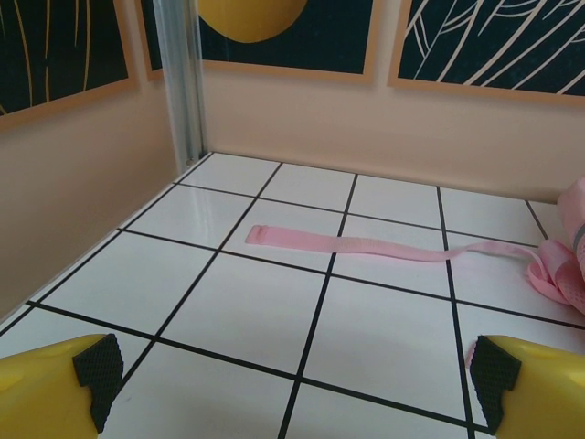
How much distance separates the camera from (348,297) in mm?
283

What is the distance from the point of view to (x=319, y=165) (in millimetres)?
510

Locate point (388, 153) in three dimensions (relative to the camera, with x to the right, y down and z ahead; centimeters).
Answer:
(12.8, -9.0, 47.6)

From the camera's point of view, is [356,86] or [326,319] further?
[356,86]

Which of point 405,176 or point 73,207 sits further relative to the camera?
point 405,176

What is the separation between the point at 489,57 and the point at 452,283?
268 mm

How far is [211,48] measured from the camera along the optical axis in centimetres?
47.4

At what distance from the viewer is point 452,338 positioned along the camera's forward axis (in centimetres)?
25.1

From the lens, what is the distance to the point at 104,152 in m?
0.380

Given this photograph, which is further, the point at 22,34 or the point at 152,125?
the point at 152,125

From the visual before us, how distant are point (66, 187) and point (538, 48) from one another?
0.502m

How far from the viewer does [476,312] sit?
272 mm

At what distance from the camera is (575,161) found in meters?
0.418

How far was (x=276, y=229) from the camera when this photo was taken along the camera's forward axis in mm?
359

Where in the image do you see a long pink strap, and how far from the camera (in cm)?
(366,245), 34.0 cm

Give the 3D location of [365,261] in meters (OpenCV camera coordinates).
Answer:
(0.066, 0.035, 0.321)

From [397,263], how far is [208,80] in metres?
0.356

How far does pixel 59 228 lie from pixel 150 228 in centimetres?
8.0
